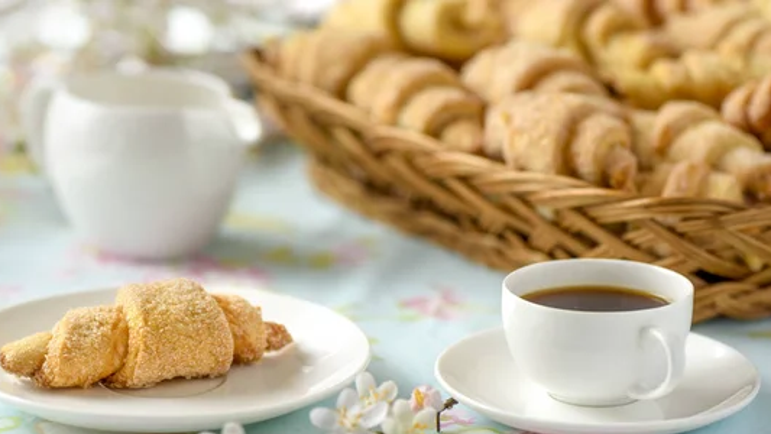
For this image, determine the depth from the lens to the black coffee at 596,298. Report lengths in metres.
~0.764m
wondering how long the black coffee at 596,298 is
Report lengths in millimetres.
~62mm
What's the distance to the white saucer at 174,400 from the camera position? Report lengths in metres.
~0.743m
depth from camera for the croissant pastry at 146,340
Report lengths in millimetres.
~743mm
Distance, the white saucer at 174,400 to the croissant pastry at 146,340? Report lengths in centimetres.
~2.7cm
